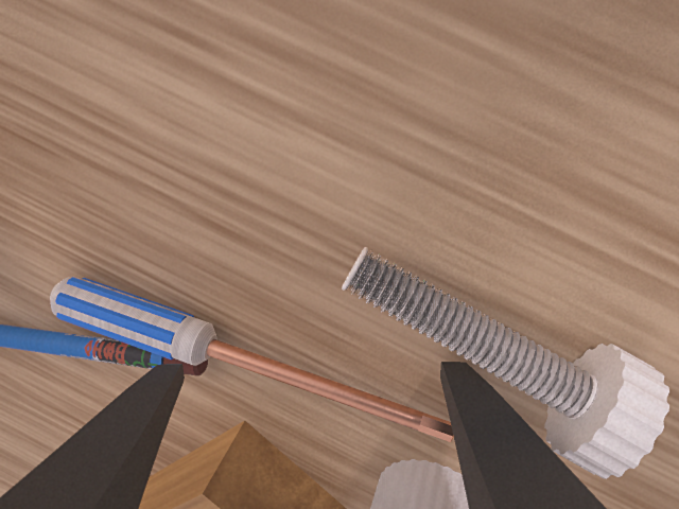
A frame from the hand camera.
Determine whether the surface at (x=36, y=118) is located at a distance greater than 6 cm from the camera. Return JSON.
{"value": true}

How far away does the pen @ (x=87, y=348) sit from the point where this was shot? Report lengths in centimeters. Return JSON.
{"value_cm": 19.6}

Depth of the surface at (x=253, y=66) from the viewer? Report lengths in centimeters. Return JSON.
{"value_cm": 12.8}

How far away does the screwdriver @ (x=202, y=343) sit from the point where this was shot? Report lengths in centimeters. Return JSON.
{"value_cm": 16.9}

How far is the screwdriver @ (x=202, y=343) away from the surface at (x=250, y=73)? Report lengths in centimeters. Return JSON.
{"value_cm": 8.3}

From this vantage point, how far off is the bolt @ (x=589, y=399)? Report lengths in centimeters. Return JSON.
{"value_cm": 12.5}

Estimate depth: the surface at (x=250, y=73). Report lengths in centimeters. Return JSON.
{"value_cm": 12.9}

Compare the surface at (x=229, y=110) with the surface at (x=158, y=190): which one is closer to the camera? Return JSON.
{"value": "surface at (x=229, y=110)"}

